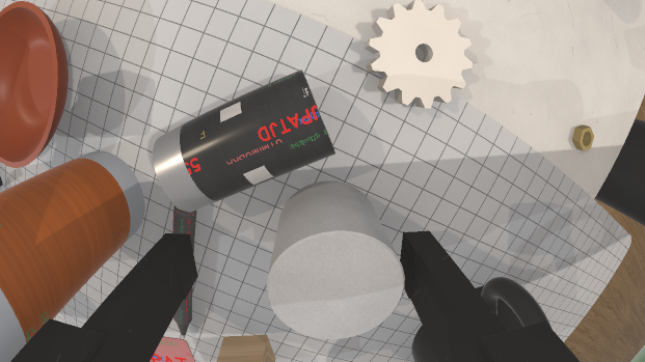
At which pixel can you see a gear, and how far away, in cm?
(404, 61), 11.0 cm

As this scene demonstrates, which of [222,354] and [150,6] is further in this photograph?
[222,354]

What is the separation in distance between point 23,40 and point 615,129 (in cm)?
35.4

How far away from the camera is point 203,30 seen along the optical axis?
112mm

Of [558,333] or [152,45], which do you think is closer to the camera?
[152,45]

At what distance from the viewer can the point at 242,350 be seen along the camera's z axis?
0.494 ft

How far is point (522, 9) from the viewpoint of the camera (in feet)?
0.371

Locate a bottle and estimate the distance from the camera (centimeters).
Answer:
(53, 243), 7.1 centimeters

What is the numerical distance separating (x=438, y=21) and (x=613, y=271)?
0.253 meters

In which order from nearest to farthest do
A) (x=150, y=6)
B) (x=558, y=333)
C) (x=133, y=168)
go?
(x=150, y=6) → (x=133, y=168) → (x=558, y=333)

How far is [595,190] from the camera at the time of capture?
0.477 feet

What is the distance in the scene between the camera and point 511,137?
132 mm

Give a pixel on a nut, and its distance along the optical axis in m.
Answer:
(587, 138), 0.131 m

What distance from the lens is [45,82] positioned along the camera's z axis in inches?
4.24

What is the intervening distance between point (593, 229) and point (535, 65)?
4.99 inches

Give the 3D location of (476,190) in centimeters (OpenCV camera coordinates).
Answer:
(7.6, 0.5, 14.0)

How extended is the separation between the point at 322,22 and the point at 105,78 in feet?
0.340

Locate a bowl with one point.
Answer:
[24, 83]

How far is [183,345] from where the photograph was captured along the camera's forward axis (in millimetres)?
164

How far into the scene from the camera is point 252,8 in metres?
0.111

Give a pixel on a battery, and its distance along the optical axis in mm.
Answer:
(242,143), 95 mm

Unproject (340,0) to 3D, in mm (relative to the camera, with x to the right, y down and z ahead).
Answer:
(7, -74, 112)

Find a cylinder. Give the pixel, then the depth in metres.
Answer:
[332, 263], 0.091 metres
